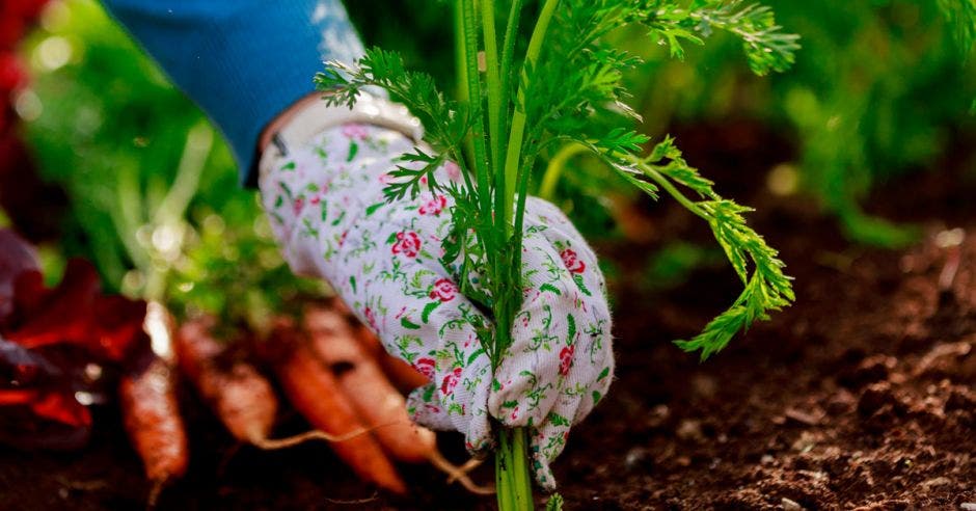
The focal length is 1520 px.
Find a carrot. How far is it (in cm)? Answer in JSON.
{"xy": [154, 408], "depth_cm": 79.8}
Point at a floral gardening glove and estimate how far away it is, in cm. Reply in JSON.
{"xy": [429, 296], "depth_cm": 60.6}
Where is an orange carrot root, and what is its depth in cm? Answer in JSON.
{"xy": [378, 396], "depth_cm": 80.1}
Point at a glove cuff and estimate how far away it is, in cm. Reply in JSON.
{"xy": [335, 118], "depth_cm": 70.5}
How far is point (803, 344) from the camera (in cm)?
81.6
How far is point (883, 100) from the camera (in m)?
0.98
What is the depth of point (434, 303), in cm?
60.2
